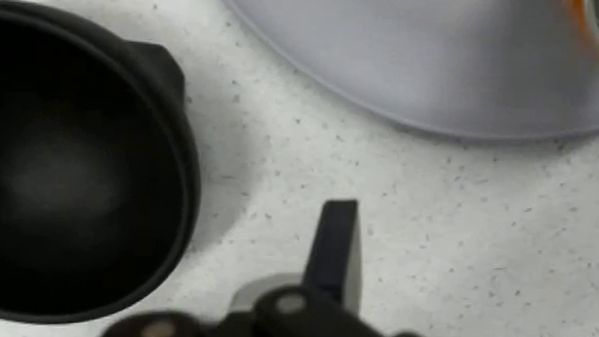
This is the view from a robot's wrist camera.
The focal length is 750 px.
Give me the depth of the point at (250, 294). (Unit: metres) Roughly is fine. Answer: Its depth is about 0.36 m.
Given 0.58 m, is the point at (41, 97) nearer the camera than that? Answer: yes
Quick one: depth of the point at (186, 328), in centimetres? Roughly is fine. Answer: 11 cm from the camera.
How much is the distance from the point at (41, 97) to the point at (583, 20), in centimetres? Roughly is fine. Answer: Around 21 cm.
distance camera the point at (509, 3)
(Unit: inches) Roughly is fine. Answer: It's about 11 in away.
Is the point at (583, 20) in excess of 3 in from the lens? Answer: yes
